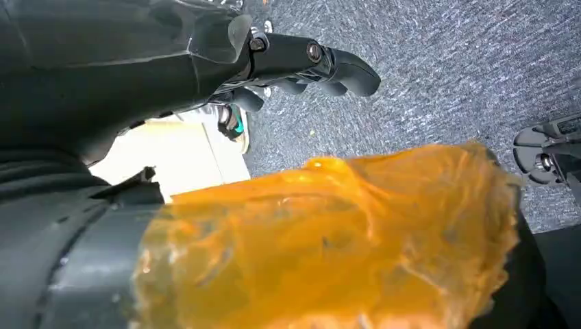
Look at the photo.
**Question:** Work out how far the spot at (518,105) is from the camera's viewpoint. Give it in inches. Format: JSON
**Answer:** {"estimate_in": 20.4}

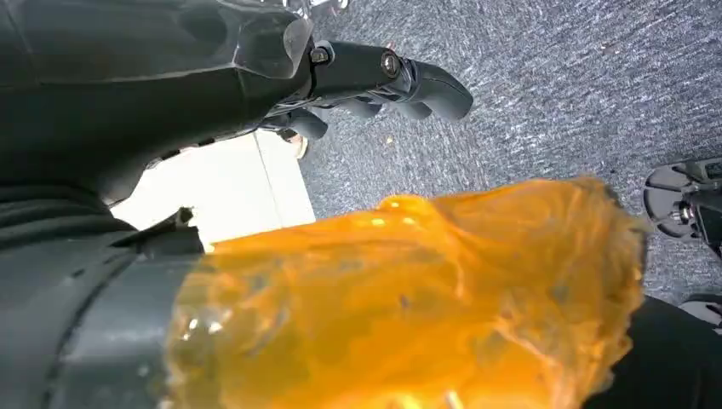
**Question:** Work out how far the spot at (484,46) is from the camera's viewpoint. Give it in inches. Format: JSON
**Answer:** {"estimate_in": 25.7}

